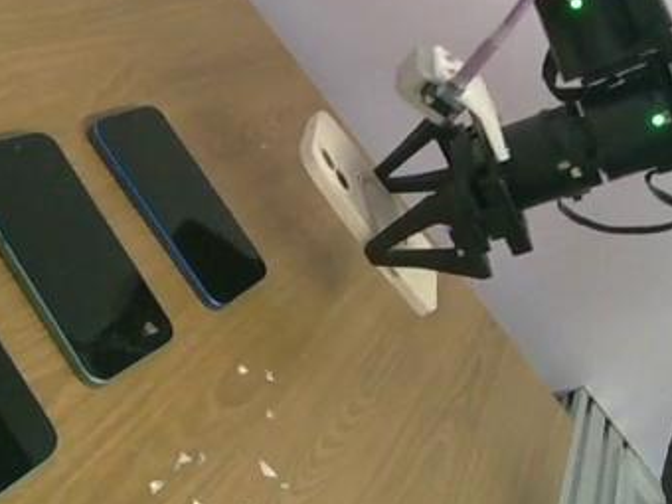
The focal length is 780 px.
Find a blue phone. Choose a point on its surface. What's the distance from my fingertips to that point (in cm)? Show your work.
Where the fingertips would meet: pixel (299, 450), depth ≈ 9.5 cm
Blue phone: pixel (135, 143), depth ≈ 51.6 cm
Forward = object depth - fingertip depth = 51.6 - 9.5 = 42.1 cm
Right of the fingertips ≈ -10.6 cm
Down from the fingertips ≈ -5.3 cm
Straight-line distance = sqrt(forward^2 + right^2 + down^2) = sqrt(42.1^2 + (-10.6)^2 + (-5.3)^2) = 43.7 cm
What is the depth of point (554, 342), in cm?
82.2
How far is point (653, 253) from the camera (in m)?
0.76
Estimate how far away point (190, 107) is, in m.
0.60
